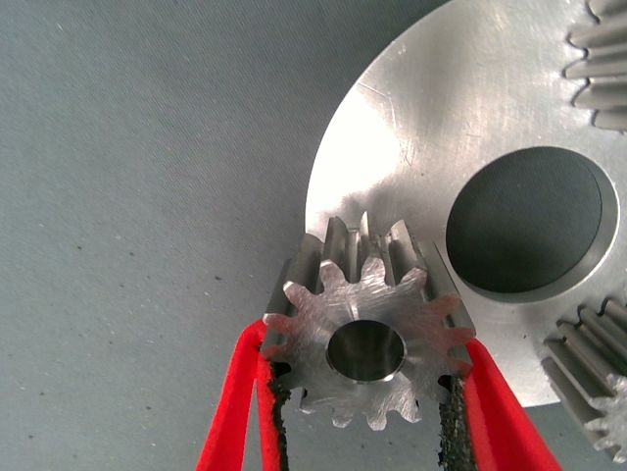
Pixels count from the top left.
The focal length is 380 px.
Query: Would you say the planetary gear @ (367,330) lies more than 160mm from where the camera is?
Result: no
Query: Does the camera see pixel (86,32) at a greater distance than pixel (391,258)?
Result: yes
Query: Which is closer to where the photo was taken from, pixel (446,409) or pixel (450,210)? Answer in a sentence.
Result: Weighing pixel (446,409) against pixel (450,210) for camera distance, the nearer is pixel (446,409).
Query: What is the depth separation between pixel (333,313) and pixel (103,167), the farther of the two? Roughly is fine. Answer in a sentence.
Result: Measured from the camera, pixel (103,167) sits behind pixel (333,313) by 47mm.
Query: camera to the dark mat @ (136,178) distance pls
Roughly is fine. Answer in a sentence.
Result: The dark mat @ (136,178) appears at a camera distance of 120mm.
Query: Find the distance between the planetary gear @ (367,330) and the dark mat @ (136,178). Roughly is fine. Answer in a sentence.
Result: distance from the planetary gear @ (367,330) to the dark mat @ (136,178) is roughly 88mm
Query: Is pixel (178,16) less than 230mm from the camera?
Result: yes
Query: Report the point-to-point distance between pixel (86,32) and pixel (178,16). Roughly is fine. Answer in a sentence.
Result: Measured point to point, pixel (86,32) and pixel (178,16) are 27mm apart.
